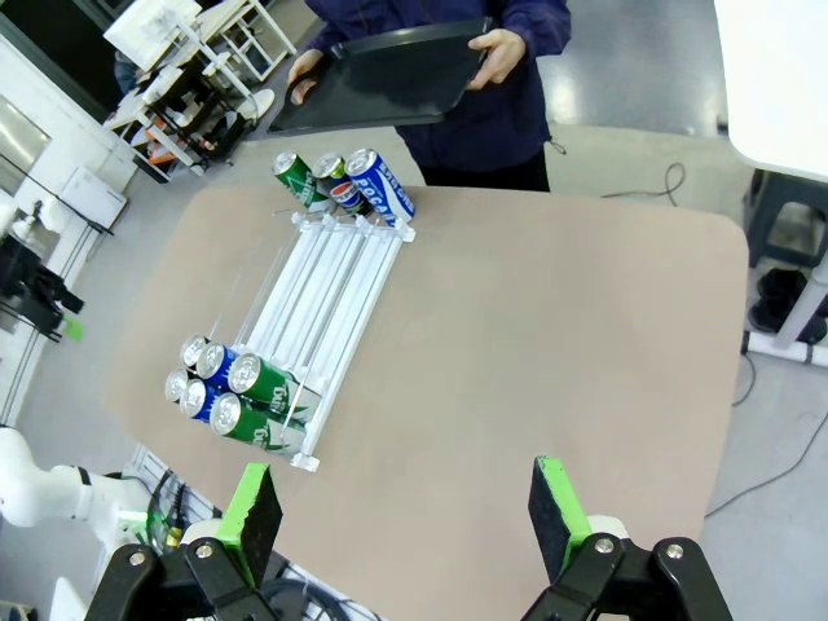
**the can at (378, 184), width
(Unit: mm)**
49 mm

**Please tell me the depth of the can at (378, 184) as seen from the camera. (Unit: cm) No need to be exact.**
64 cm

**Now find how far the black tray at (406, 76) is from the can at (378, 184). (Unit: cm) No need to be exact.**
16 cm

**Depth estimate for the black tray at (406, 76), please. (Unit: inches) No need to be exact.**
23 in

